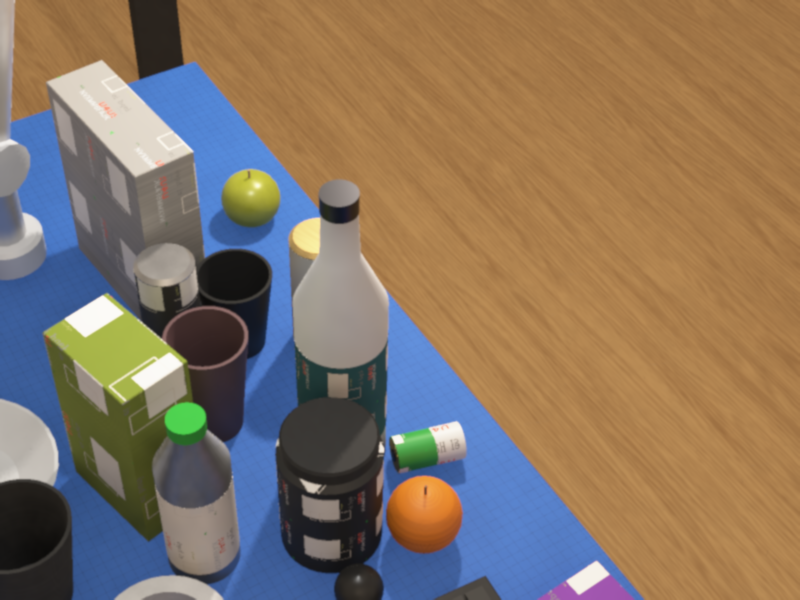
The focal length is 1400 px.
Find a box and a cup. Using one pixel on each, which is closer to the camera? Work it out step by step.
Box: pixel (116, 403), depth ≈ 104.3 cm
Cup: pixel (211, 347), depth ≈ 122.6 cm
Compare the depths: 104.3 < 122.6
Closer: box
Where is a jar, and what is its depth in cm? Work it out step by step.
Location: (330, 484)
Edge pixels: (277, 485), (382, 485)
Span in pixels = 382 - 277 = 105 px
Physical span ≈ 8.2 cm
Distance from the camera = focal length · physical span / span in pixels = 1400 · 8.2 / 105 = 109.3 cm
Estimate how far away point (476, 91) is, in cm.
300.5
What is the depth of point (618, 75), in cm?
305.5
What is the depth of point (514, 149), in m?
2.874
